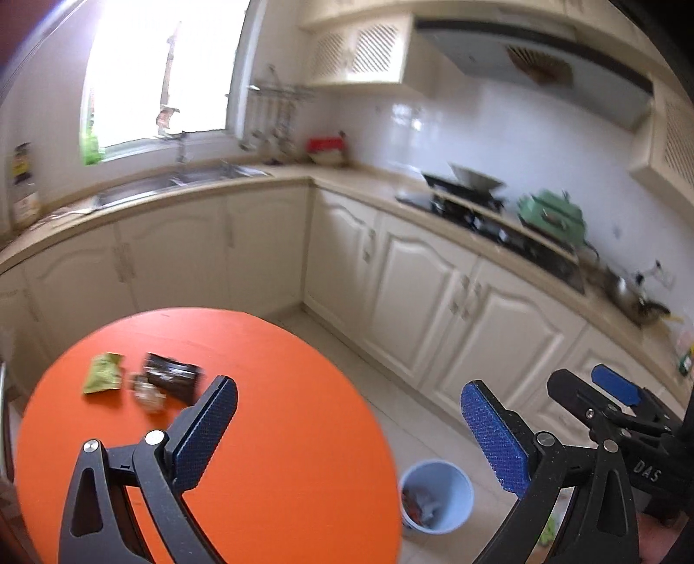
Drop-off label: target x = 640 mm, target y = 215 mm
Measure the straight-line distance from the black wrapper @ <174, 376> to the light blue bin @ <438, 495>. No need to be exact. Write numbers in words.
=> ninety-seven centimetres
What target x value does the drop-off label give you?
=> The label gives a target x of 640 mm.
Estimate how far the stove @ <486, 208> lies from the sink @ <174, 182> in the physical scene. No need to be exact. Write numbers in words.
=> one hundred twenty-six centimetres
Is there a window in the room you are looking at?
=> Yes, there is a bright window in the wall.
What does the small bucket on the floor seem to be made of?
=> It seems to be made of plastic.
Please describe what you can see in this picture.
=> I see a kitchen with cream cabinets, a sink under a bright window, a stove with cookware, a round orange table with a few small wrappers on it, and black gripper jaws with blue pads in front.
